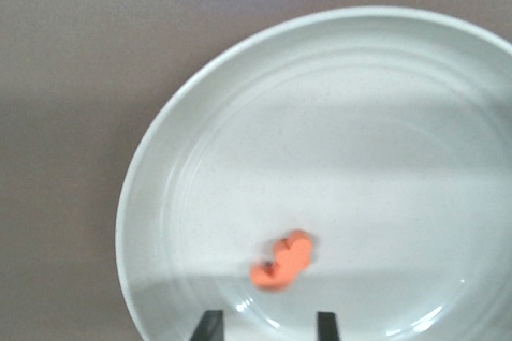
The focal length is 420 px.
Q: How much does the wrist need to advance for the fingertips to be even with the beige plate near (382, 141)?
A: 1.8cm
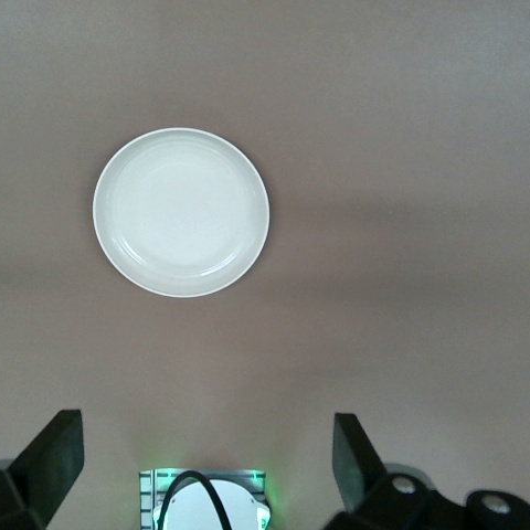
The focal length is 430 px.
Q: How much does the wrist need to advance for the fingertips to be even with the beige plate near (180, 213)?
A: 35.1cm
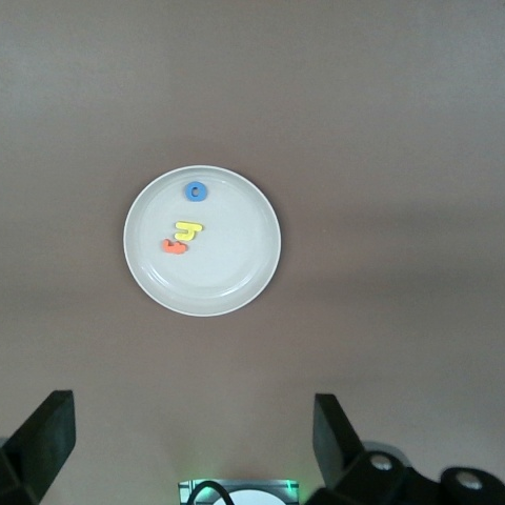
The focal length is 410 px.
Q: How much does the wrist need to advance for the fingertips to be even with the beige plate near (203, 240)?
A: 37.6cm
